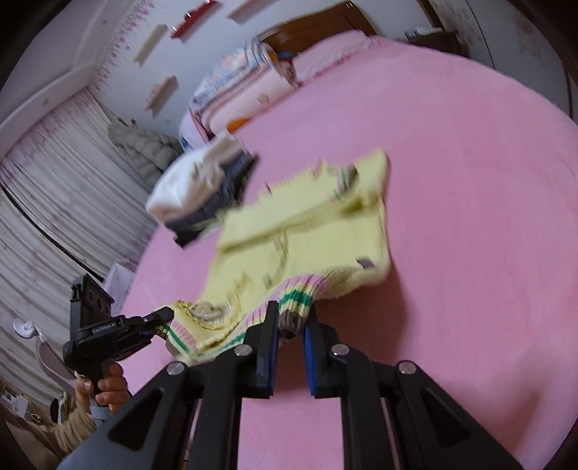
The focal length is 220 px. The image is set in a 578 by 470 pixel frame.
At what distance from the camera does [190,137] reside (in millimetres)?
1270

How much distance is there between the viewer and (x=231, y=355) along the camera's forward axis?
0.245ft

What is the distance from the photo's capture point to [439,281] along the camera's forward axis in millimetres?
163

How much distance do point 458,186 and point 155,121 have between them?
2.738 metres

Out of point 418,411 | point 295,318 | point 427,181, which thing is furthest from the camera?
point 427,181

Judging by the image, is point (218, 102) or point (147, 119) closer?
point (218, 102)

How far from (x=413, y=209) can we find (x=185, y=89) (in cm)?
235.2

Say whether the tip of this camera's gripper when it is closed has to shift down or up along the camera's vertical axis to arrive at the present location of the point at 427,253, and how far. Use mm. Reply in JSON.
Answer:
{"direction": "up", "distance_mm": 32}

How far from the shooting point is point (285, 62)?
46.36 inches

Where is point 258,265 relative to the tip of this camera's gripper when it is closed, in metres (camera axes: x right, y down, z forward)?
(-0.049, -0.011, 0.198)

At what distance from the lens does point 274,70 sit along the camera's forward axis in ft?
3.128

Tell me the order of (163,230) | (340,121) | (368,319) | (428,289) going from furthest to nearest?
1. (163,230)
2. (340,121)
3. (368,319)
4. (428,289)

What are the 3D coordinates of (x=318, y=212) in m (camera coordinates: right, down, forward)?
(0.040, -0.052, 0.305)

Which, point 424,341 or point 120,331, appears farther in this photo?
point 120,331

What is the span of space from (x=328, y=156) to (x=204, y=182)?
296 mm

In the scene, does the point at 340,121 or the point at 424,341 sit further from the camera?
the point at 340,121

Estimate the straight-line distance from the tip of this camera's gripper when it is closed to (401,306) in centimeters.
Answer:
11.2

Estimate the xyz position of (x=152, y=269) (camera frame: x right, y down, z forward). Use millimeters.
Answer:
(-572, 86, 784)

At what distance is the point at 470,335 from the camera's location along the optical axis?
121 millimetres

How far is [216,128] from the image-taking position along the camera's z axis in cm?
125.9

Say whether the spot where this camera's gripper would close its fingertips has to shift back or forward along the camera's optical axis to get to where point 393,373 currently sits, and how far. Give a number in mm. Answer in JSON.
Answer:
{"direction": "back", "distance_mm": 64}

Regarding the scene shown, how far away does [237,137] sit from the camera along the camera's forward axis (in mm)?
1156

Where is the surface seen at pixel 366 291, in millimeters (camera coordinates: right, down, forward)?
(76, 43, 208)

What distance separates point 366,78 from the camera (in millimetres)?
560

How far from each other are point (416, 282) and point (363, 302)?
0.056 metres

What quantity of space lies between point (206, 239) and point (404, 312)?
0.502 meters

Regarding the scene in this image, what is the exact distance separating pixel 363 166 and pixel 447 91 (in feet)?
0.997
